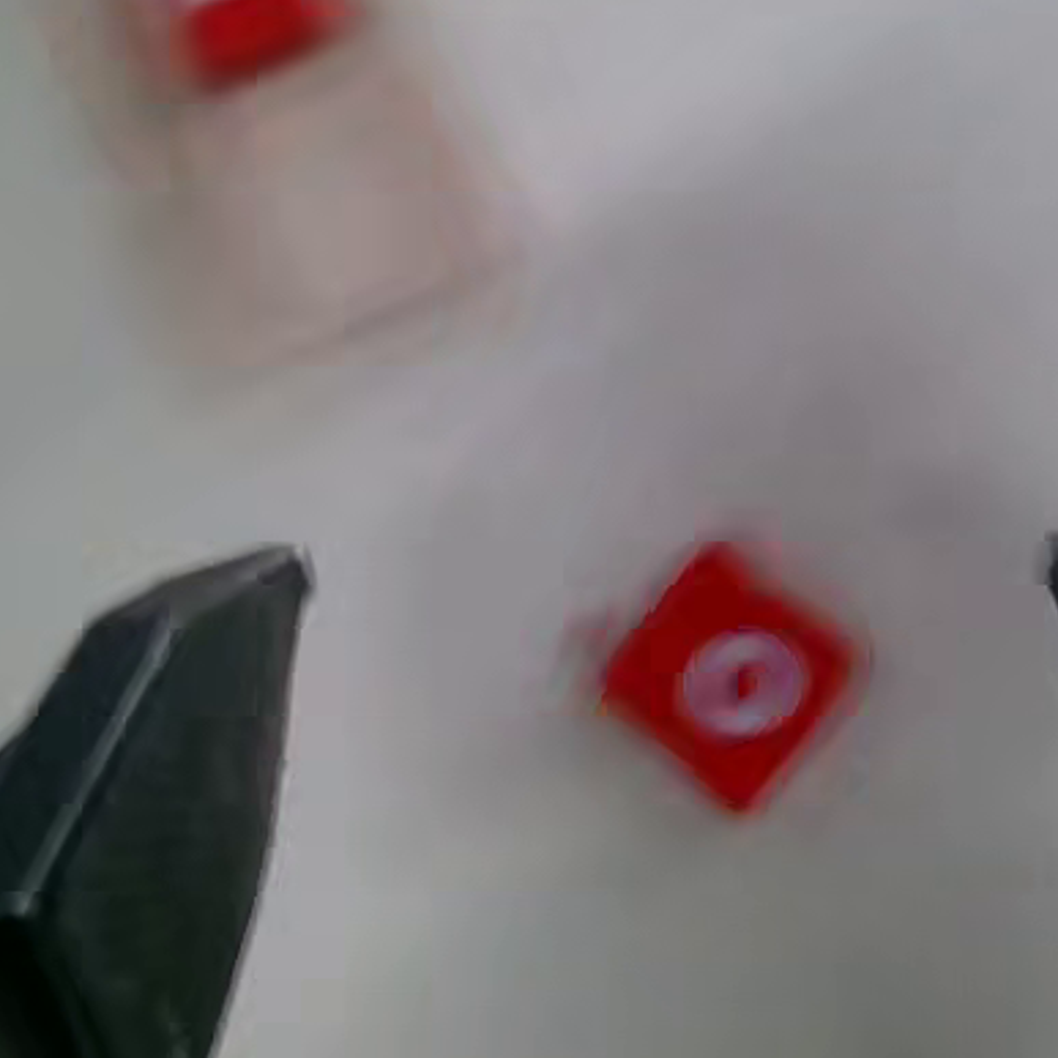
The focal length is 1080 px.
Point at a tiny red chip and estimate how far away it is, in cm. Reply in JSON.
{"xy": [731, 673], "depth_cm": 15.3}
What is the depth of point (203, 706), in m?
0.075
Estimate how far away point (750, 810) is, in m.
0.148
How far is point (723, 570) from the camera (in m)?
0.161
